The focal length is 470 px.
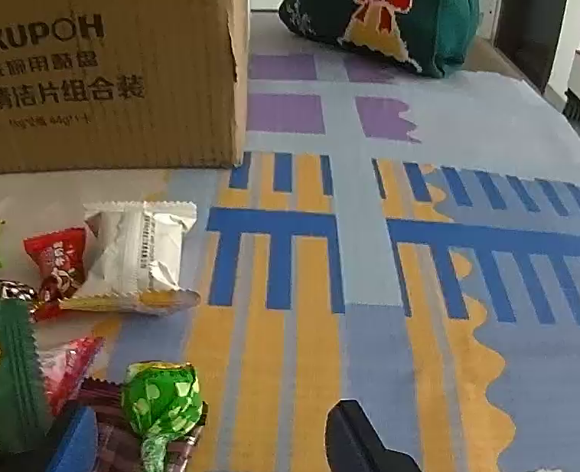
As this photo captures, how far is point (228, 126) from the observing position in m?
0.235

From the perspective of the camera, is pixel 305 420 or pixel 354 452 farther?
pixel 305 420

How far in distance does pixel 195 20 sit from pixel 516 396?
0.205 meters

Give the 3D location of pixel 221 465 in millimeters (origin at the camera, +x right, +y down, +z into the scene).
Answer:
(-20, 71, 134)

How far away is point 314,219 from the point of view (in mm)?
229

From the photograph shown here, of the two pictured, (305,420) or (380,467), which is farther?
(305,420)

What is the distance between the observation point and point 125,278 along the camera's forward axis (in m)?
0.159

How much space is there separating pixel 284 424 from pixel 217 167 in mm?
152

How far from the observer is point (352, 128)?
0.303 m

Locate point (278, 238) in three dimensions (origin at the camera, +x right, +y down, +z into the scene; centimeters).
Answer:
(-0.5, 0.1, 21.7)

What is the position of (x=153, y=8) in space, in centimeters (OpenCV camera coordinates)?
(-5.7, -10.4, 18.9)

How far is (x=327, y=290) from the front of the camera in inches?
7.65

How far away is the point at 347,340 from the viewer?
0.175m

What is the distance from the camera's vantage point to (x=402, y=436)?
0.479ft

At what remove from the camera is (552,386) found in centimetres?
16.3

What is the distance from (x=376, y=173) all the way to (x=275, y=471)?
17.6cm

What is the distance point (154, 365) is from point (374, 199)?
15.3cm

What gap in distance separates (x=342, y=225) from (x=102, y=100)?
13.5 cm

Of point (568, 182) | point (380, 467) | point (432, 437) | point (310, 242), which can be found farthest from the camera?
point (568, 182)

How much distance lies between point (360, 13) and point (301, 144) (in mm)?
163

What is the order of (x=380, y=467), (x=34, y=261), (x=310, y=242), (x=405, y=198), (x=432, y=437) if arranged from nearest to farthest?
(x=380, y=467) → (x=432, y=437) → (x=34, y=261) → (x=310, y=242) → (x=405, y=198)

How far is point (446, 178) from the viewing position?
0.875 feet

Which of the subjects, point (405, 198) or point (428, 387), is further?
point (405, 198)
